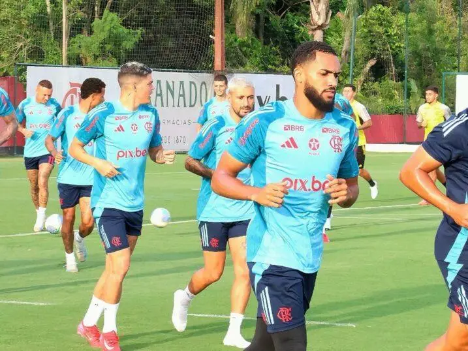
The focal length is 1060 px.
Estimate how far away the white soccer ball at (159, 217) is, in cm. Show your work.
Opposite edges: (150, 217), (170, 217)
Physical span ≈ 20.2 cm
Span in the image = 170 - 150 = 20 px
Depth = focal length × physical span / span in the image = 1060 × 20.2 / 20 = 1070.6 cm
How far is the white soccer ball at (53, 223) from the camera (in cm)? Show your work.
Opposite edges: (53, 213), (53, 234)
Physical span ≈ 24.8 cm
Span in the image = 234 - 213 = 21 px
Depth = focal length × physical span / span in the image = 1060 × 24.8 / 21 = 1251.8 cm
